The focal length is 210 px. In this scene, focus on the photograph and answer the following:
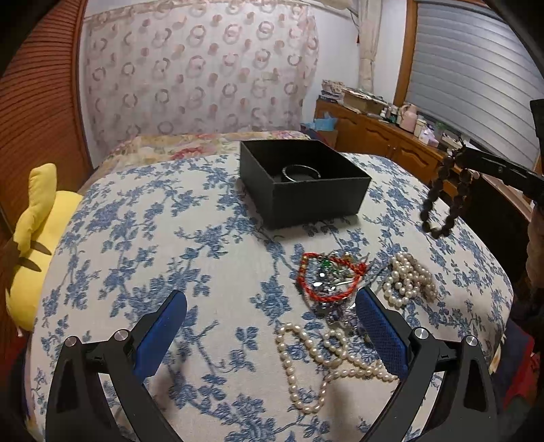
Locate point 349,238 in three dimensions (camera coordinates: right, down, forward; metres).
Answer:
(0.089, 0.008, 0.227)

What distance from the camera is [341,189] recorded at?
8.54 inches

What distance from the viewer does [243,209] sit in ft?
0.805

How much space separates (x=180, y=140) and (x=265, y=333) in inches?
53.24

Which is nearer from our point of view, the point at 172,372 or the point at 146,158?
the point at 172,372

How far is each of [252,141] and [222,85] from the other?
187.2cm

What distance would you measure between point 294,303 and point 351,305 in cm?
4.9

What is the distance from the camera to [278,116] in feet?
6.487

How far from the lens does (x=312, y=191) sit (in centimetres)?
20.3

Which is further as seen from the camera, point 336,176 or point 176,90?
point 176,90

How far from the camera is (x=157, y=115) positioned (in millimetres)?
1542

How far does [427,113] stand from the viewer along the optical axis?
123.9cm

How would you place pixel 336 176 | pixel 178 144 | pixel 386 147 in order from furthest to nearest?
pixel 386 147 → pixel 178 144 → pixel 336 176

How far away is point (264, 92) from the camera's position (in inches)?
69.37

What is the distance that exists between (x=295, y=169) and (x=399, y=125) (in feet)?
5.539

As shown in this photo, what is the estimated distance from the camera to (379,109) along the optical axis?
146.5 centimetres

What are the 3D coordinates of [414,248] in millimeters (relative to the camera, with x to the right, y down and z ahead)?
(186, 22, 225)
